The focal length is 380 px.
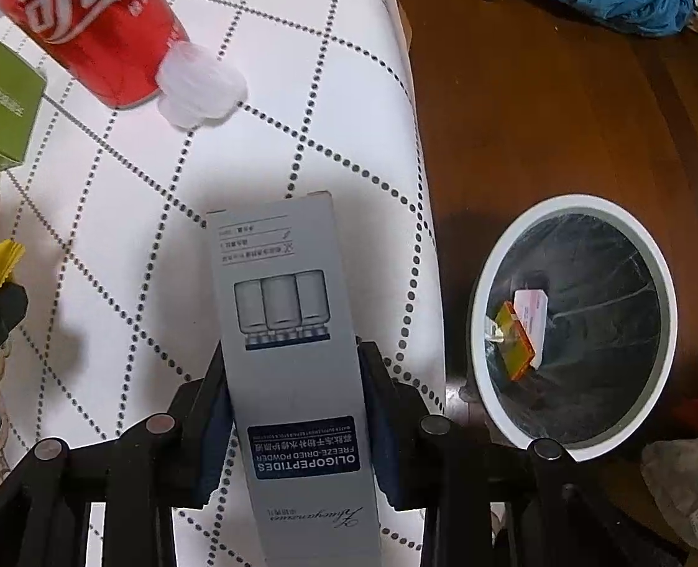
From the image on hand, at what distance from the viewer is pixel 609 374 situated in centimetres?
36.6

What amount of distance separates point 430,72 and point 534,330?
1.588 ft

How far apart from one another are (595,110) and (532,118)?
16.7cm

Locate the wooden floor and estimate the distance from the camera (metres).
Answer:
(549, 112), 0.607 metres

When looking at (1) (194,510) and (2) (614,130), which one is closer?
(1) (194,510)

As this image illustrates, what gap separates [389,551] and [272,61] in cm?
23.3

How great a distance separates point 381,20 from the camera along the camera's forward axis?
6.74 inches

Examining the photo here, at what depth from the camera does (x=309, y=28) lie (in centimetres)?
16.8

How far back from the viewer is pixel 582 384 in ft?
1.30

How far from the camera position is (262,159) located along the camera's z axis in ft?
0.52

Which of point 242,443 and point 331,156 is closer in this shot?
point 242,443

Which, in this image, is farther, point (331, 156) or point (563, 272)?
point (563, 272)

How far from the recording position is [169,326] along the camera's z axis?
5.93 inches

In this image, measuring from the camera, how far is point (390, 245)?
150 millimetres

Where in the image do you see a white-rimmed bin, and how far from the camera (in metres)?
(574, 329), 0.467 metres

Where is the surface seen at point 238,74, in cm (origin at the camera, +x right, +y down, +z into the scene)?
(-5.1, -10.1, 16.1)

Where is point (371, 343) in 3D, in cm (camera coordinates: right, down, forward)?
(0.7, 1.8, 11.6)

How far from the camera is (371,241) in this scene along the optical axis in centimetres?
15.1

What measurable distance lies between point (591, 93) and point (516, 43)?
188mm

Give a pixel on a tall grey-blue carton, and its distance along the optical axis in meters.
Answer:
(294,366), 0.094 meters
